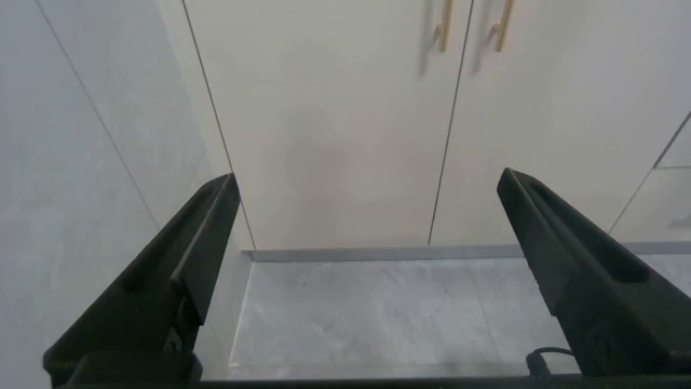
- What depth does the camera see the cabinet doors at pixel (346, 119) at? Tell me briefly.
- The z-distance from the camera to the cabinet doors at pixel (346, 119) is 578 mm.
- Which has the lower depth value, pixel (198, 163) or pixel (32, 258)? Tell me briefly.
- Of pixel (198, 163) and pixel (32, 258), the shallower in depth is pixel (32, 258).
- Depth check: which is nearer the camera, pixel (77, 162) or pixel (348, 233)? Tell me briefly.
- In the comparison between pixel (77, 162) and pixel (348, 233), the closer to the camera is pixel (77, 162).
